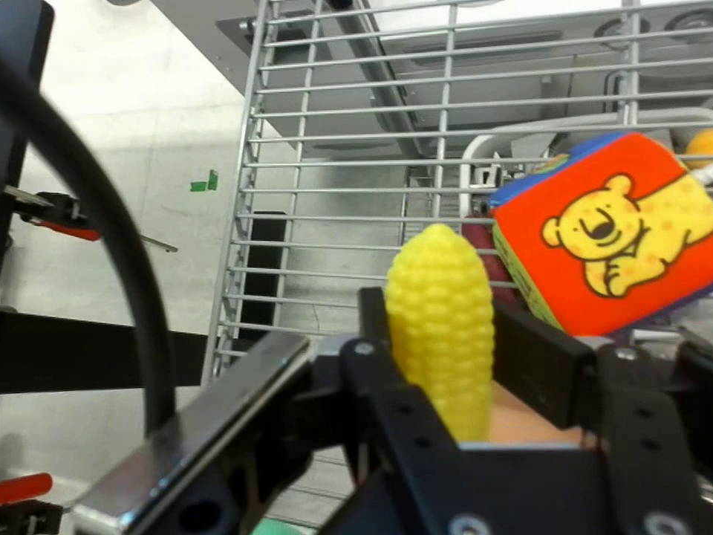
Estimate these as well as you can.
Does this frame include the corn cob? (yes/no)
Yes
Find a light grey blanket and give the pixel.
The camera can't see the light grey blanket from here.
